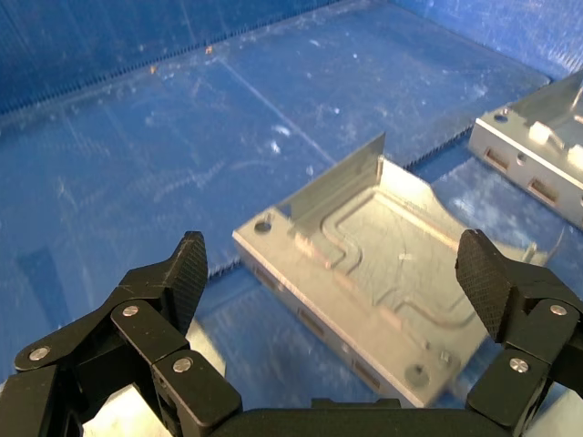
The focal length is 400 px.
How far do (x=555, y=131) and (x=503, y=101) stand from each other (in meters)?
0.048

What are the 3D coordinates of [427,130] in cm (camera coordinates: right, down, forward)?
(9.7, -6.3, 27.8)

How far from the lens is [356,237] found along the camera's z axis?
0.215 meters

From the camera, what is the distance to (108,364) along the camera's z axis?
0.332ft

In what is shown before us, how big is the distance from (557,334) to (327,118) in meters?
0.235

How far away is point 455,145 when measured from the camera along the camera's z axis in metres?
0.267

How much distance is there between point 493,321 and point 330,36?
0.347 meters

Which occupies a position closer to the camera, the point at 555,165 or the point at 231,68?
the point at 555,165

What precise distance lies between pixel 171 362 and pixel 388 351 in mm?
88

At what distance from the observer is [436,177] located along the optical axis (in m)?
0.247

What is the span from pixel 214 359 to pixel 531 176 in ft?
0.654

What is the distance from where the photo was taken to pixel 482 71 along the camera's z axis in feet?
1.076

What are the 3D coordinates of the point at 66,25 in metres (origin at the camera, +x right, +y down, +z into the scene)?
(-0.172, -0.148, 0.311)

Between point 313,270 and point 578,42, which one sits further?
point 578,42

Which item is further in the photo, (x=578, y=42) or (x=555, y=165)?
(x=578, y=42)

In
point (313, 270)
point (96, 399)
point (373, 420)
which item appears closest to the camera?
point (373, 420)

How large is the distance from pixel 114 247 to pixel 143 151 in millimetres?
86

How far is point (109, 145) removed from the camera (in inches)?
11.46

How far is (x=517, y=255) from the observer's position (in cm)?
20.1

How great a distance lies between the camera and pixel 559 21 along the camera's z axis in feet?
0.982

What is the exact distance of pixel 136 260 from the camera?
0.715 feet

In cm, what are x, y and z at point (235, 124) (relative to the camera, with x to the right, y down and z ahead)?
(-4.2, -7.1, 30.1)

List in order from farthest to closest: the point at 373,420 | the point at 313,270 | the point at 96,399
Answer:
the point at 313,270 → the point at 96,399 → the point at 373,420
